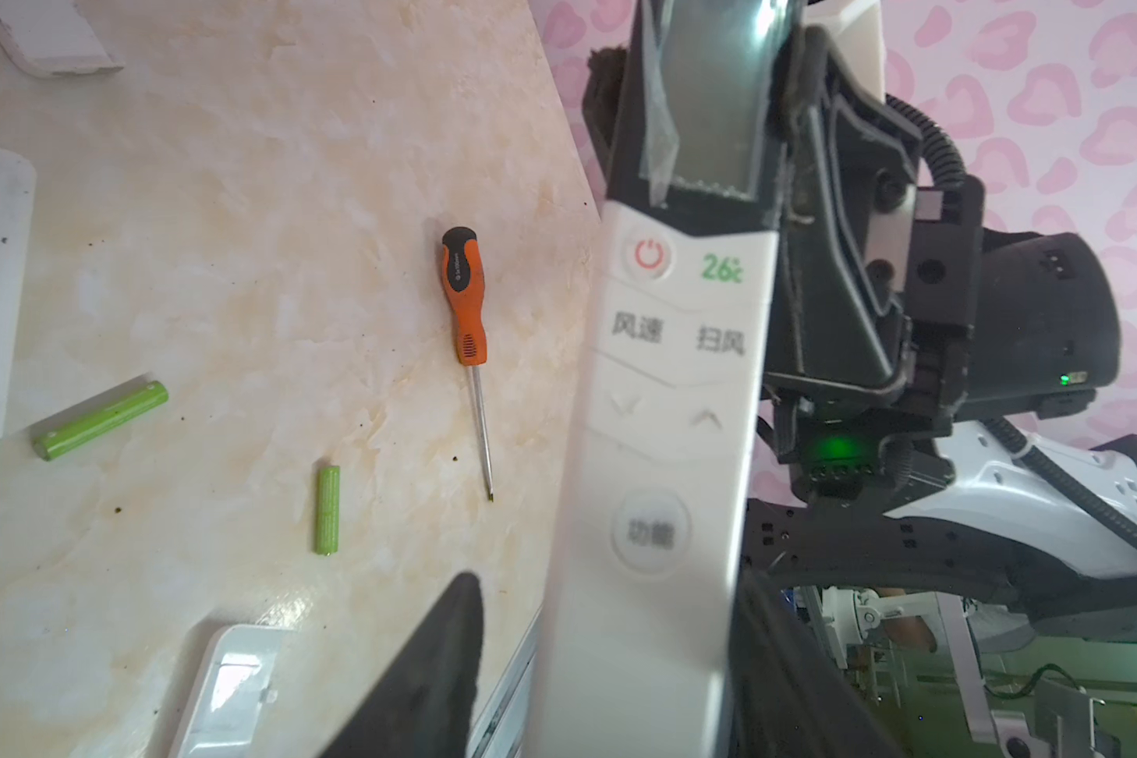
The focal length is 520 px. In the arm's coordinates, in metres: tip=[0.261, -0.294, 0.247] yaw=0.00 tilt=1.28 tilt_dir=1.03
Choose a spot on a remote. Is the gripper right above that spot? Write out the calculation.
Remote: at (671, 354)
Spot straight below the gripper: (53, 614)
Error right in the picture: about -0.021 m (as if seen from straight overhead; perspective puts the point's pixel right of the landing spot)
Error up in the picture: about 0.032 m
Picture right, in the arm's axes = (cos(yaw), sin(yaw)) = (cos(0.00), sin(0.00)) = (1.000, 0.000)
Picture up, in the arm's axes = (-sin(yaw), cos(yaw)) = (0.000, 1.000)
Move = error right * picture right + error up * picture up = -0.021 * (1.000, 0.000) + 0.032 * (0.000, 1.000) = (-0.021, 0.032) m
Target = tip + move = (0.261, -0.294) + (-0.021, 0.032) = (0.240, -0.262) m
Distance to move = sqrt((-0.021)^2 + 0.032^2) = 0.038 m
Lined up (within 0.02 m)? 0.038 >= 0.02, so no
